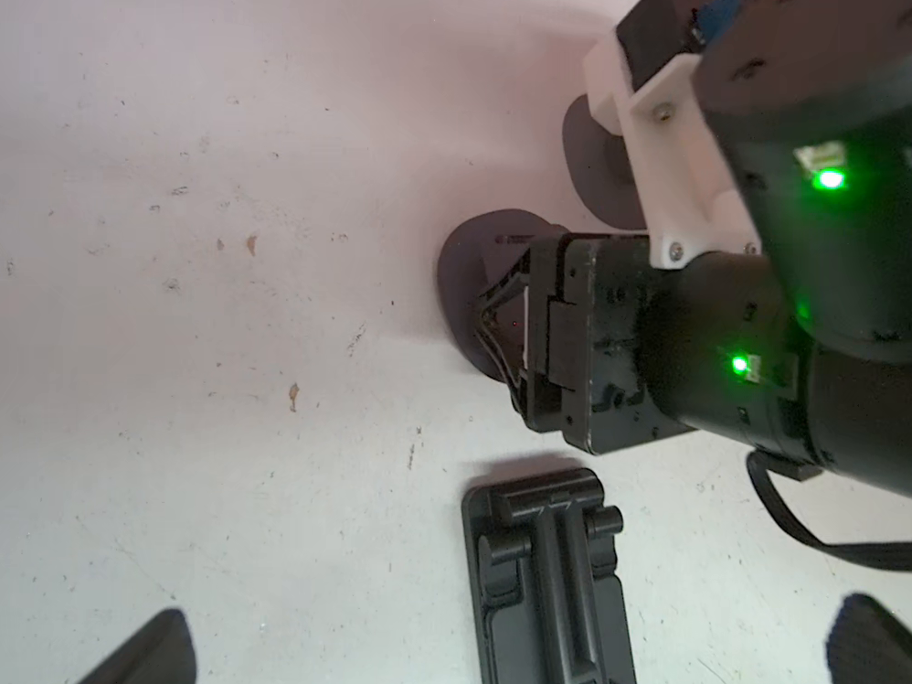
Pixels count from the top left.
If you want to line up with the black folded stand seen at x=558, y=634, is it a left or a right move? Right, no doubt.
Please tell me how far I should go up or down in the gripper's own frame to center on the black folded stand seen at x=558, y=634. You'd move 14.3 cm down.
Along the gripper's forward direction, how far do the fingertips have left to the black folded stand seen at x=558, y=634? Around 10.6 cm forward.
